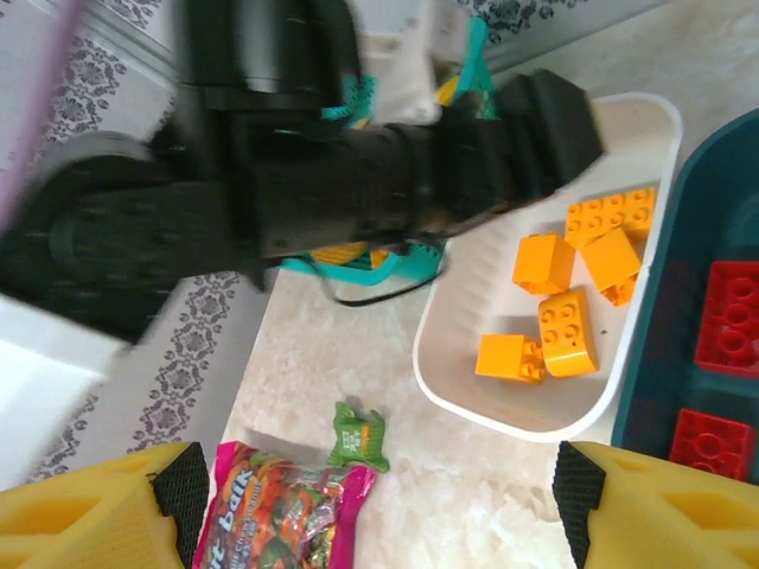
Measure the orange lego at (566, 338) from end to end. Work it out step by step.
Physical span ≈ 5.9 cm
Edge pixels: (560, 296), (573, 375)
Apparent span = √((573 − 560)² + (375 − 296)²) = 80 px
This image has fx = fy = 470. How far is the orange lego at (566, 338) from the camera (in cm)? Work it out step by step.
Depth = focal length × physical span ÷ apparent span = 470 × 5.9 ÷ 80 = 34.7 cm
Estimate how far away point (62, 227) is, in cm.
15.2
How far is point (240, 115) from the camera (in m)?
0.18
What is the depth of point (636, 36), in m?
0.41
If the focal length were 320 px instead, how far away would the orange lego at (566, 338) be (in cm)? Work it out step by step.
Depth = focal length × physical span ÷ apparent span = 320 × 5.9 ÷ 80 = 23.6 cm
